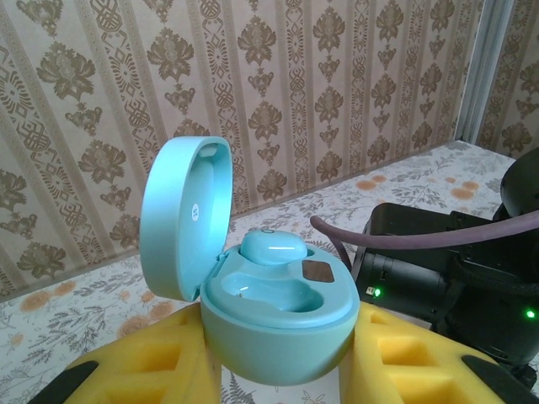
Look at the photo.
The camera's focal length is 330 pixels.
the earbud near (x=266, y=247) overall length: 2 cm
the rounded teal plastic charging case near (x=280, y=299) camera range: 8 cm
